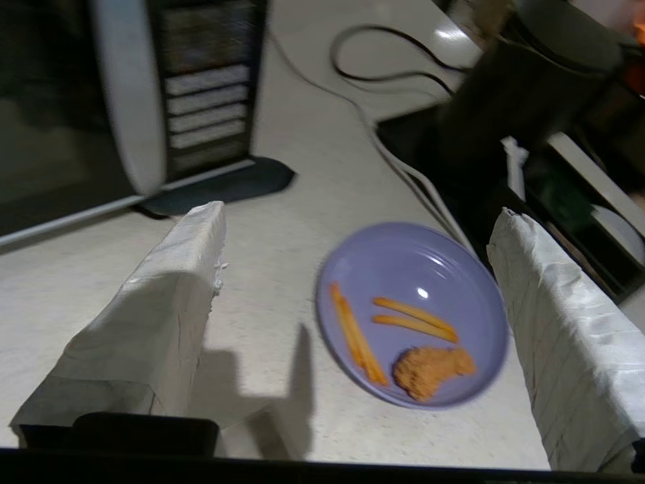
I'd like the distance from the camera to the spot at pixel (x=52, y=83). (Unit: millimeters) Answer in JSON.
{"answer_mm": 266}

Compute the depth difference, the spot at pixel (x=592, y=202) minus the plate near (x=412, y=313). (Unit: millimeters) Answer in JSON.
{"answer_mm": 67}

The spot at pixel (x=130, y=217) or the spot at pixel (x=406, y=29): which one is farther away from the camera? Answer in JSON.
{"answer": "spot at pixel (x=406, y=29)"}

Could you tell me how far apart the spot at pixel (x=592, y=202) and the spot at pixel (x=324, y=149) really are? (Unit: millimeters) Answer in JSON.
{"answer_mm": 317}

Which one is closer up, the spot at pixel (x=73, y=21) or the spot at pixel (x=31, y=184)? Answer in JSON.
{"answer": "spot at pixel (x=73, y=21)"}

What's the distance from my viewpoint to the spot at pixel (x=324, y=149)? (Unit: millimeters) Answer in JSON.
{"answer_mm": 519}

